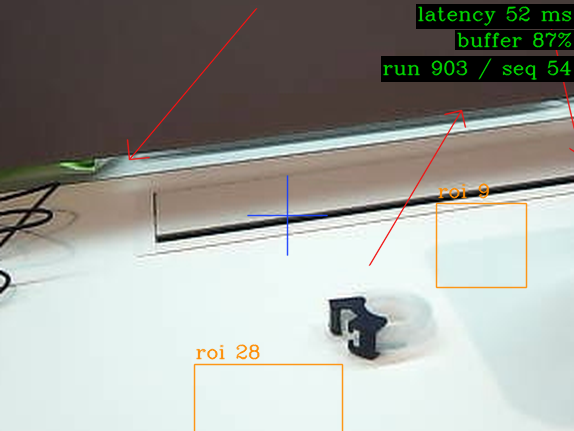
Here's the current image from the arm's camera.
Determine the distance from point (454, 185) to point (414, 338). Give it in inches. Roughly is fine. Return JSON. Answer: {"estimate_in": 8}
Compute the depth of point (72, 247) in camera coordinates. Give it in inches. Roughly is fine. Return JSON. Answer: {"estimate_in": 23}
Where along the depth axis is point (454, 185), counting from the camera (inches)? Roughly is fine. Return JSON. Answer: {"estimate_in": 25}
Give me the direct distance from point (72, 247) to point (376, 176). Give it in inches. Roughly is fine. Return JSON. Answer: {"estimate_in": 9}
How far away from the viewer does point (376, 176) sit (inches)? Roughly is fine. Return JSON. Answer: {"estimate_in": 26}
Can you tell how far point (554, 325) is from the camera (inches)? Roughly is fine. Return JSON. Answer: {"estimate_in": 17}
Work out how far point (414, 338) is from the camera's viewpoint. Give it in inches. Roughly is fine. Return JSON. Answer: {"estimate_in": 17}
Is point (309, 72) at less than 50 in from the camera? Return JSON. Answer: {"estimate": true}
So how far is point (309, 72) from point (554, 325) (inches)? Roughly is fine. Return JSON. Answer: {"estimate_in": 12}
